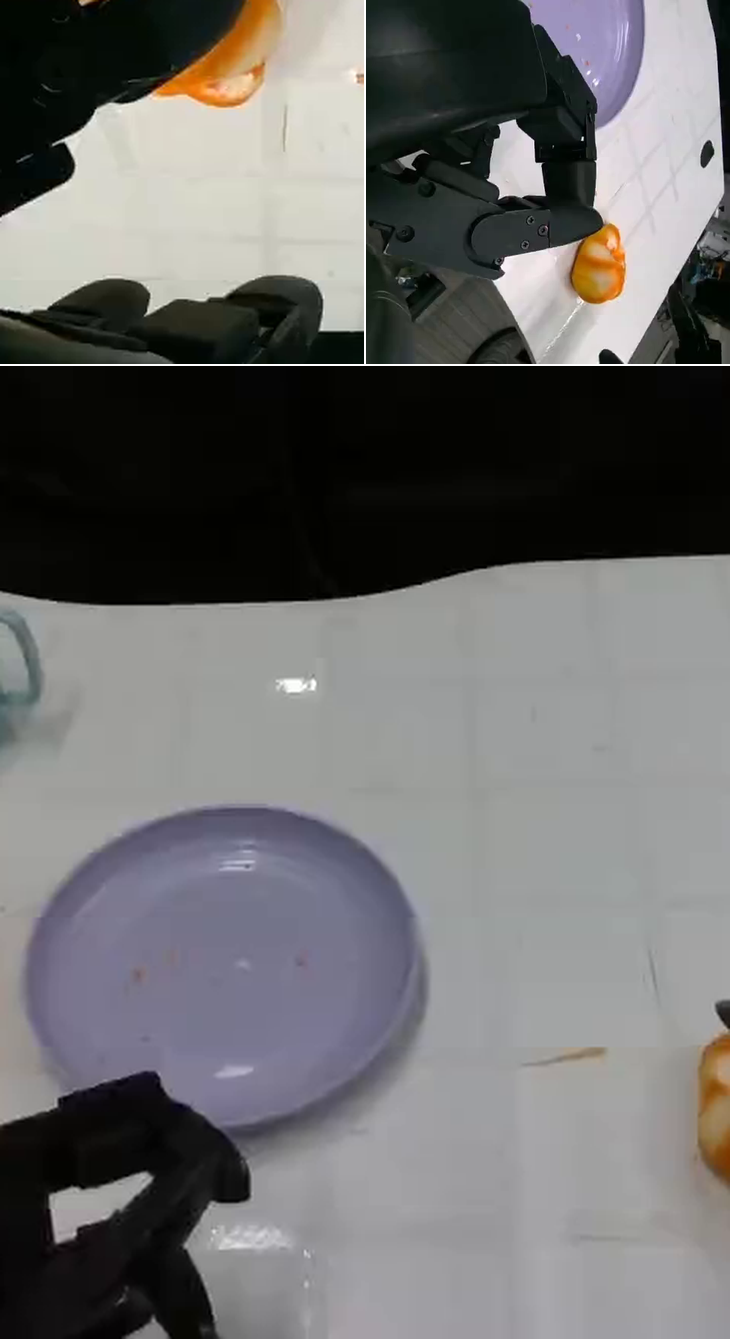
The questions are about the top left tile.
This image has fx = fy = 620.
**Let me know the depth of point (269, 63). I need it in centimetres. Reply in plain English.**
The camera sees point (269, 63) at a depth of 29.4 centimetres.

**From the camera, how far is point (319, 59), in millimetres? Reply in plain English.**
Looking through the camera, point (319, 59) is about 287 millimetres away.

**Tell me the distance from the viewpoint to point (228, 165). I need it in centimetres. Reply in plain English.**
The range from the camera to point (228, 165) is 37.2 centimetres.

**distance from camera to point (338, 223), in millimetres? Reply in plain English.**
Point (338, 223) lies at roughly 419 millimetres from the camera.

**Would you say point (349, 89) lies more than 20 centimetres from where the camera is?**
yes

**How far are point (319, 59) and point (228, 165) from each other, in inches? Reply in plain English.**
The distance of point (319, 59) from point (228, 165) is about 4.0 inches.

